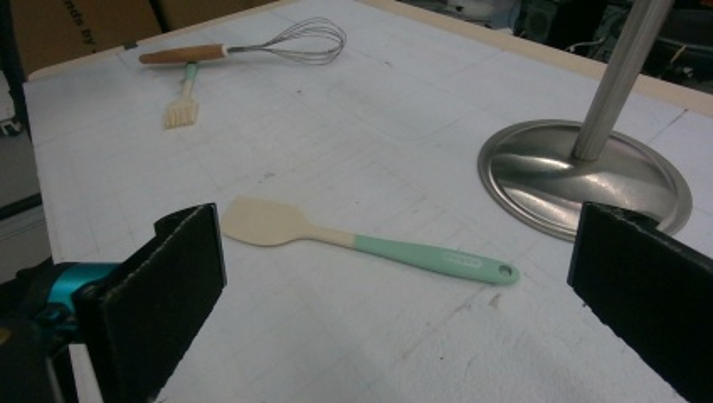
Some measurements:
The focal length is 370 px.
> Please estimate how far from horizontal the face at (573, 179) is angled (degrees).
~9 degrees.
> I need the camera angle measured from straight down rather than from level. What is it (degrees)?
~46 degrees.
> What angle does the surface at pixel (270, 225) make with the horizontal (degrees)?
~1 degree.
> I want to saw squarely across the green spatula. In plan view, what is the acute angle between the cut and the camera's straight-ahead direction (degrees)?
~15 degrees.
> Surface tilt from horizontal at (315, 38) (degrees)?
~0 degrees.
